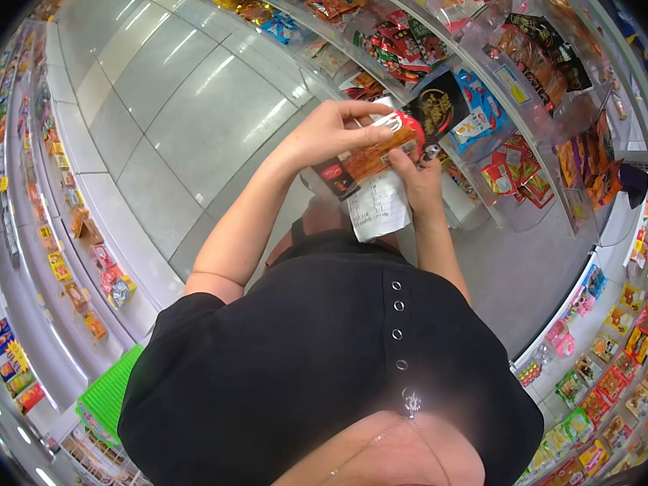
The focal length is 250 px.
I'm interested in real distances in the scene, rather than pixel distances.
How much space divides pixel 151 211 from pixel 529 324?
2999mm

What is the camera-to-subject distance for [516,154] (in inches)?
20.95

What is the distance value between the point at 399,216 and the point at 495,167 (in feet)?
1.678

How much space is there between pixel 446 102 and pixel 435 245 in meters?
0.204

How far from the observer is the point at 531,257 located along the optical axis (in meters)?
1.203

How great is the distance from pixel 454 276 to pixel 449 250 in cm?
4.6

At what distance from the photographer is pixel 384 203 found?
1.033ft

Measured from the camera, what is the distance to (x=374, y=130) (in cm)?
25.3

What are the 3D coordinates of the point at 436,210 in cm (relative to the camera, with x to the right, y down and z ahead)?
(15.7, -4.6, 31.9)

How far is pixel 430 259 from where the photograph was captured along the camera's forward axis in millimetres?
352

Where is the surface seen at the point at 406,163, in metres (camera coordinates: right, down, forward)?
(0.101, -0.097, 0.283)

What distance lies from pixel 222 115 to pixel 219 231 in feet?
3.949

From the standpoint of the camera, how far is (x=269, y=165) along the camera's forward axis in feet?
0.866

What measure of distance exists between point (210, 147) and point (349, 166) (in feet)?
4.022

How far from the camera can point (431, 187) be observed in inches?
11.96

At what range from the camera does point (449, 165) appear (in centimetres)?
81.2

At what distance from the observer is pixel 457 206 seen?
0.857m

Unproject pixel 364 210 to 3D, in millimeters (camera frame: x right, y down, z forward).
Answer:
(56, -45, 339)
